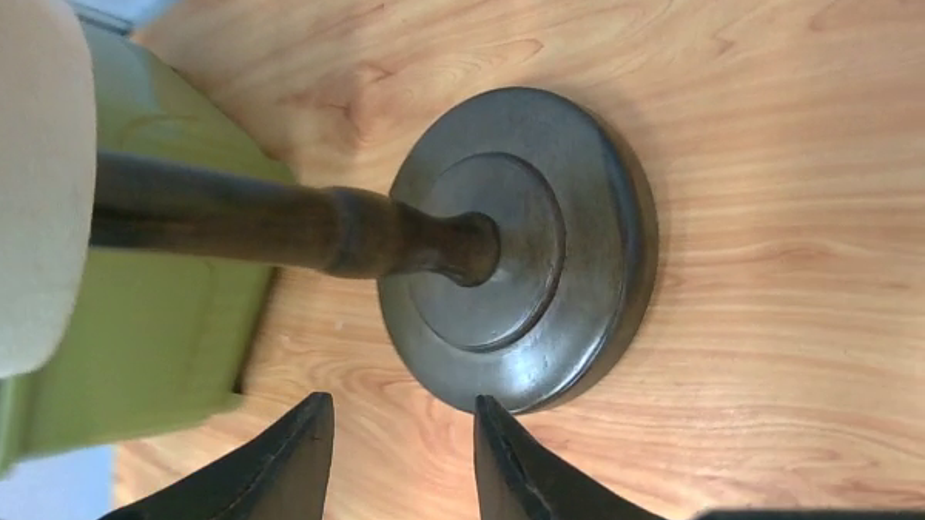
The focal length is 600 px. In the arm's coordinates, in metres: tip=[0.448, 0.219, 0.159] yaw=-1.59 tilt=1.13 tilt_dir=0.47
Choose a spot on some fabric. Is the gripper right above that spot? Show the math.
Fabric: at (16, 77)
Spot straight below the gripper: (651, 393)
Gap right in the picture ≈ -0.016 m
Gap up in the picture ≈ 0.064 m
Picture right, in the arm's axes = (cos(yaw), sin(yaw)) = (cos(-1.59), sin(-1.59)) = (-0.019, -1.000)
Picture up, in the arm's axes = (-sin(yaw), cos(yaw)) = (1.000, -0.019)
Move = gap right * picture right + gap up * picture up = -0.016 * (-0.019, -1.000) + 0.064 * (1.000, -0.019) = (0.064, 0.015) m
New position = tip + move = (0.448, 0.219) + (0.064, 0.015) = (0.512, 0.234) m
Distance to move = sqrt(0.064^2 + 0.015^2) = 0.066 m
Lined up (within 0.02 m)? 0.066 >= 0.02, so no
